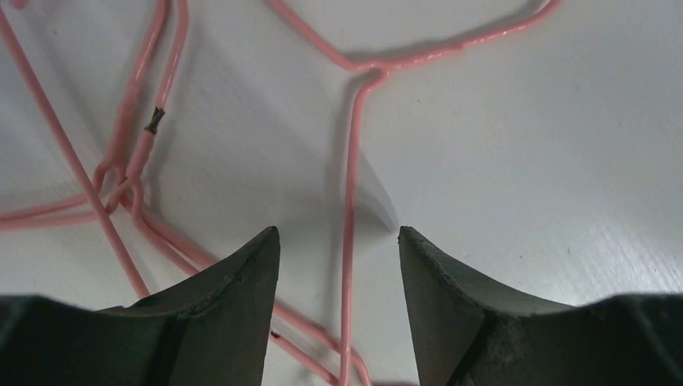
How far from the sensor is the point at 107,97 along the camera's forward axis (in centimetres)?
14.2

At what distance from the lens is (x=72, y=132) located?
0.471 feet

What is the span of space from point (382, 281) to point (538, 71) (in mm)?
117

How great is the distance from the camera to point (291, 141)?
0.492 ft

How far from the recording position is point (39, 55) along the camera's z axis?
13.8 centimetres

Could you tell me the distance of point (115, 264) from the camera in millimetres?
153

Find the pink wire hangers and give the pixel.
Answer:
(351, 161)

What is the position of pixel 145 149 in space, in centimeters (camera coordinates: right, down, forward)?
(-8.4, -1.9, 14.5)

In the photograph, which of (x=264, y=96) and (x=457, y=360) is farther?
(x=264, y=96)

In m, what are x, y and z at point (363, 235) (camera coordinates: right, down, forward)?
(0.009, 0.019, 0.158)

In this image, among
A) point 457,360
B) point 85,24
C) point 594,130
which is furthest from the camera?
point 594,130

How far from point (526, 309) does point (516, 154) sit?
11.2cm

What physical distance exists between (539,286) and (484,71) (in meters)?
0.106

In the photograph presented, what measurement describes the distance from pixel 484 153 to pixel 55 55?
185mm

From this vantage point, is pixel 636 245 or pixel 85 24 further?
pixel 636 245

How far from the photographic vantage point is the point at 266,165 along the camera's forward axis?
0.151 meters

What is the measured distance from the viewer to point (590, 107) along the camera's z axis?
15.6 cm

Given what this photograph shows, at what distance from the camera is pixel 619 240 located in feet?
0.549
